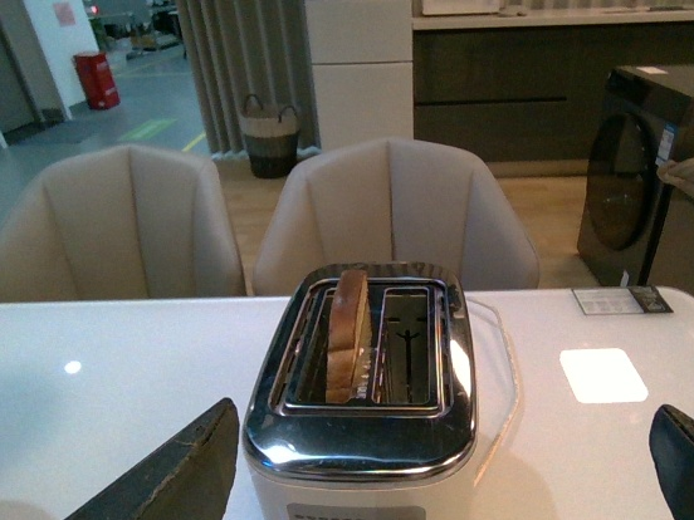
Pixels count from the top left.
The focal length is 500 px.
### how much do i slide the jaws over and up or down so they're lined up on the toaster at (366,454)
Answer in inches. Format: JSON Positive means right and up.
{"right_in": -1.1, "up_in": -5.9}

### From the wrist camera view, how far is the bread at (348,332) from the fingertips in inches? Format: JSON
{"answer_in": 9.8}

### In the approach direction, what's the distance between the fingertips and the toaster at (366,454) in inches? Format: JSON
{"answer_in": 5.2}

